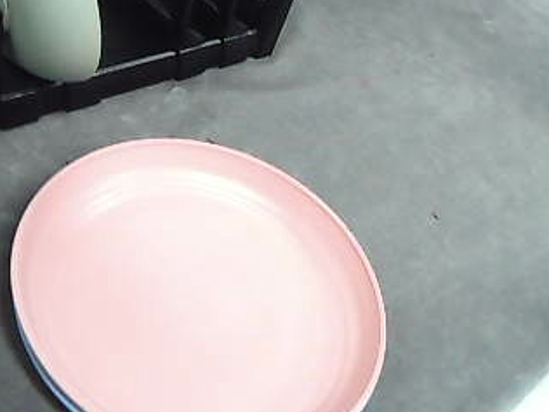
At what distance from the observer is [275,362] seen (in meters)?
0.428

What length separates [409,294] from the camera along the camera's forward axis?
50.6cm

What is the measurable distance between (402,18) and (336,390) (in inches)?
15.87

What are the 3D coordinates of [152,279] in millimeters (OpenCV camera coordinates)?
(-68, 41, 439)

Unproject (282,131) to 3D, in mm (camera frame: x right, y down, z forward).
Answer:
(6, -53, 567)

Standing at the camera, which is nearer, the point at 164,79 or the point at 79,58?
the point at 79,58

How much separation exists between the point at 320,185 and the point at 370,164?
2.05 inches

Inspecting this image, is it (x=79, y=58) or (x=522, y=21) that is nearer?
(x=79, y=58)

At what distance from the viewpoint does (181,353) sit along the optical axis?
415 millimetres

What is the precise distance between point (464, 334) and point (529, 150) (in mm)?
218

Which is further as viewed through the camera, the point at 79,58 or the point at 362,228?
the point at 362,228

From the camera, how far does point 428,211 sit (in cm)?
56.3

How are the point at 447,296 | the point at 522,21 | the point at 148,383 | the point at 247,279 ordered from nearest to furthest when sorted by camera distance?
the point at 148,383
the point at 247,279
the point at 447,296
the point at 522,21

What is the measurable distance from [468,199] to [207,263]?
0.744 ft

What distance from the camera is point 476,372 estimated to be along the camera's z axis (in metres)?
0.481

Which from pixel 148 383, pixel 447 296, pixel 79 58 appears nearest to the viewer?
pixel 148 383

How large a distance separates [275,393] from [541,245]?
0.268 metres

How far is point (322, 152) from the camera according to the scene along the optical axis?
56.7 cm

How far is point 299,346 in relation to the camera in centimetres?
44.0

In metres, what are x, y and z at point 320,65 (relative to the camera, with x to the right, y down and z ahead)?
(0.037, -0.110, 0.630)

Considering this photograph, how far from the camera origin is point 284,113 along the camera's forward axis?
0.580 m

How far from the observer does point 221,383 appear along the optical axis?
410 mm

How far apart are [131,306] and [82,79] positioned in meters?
0.134
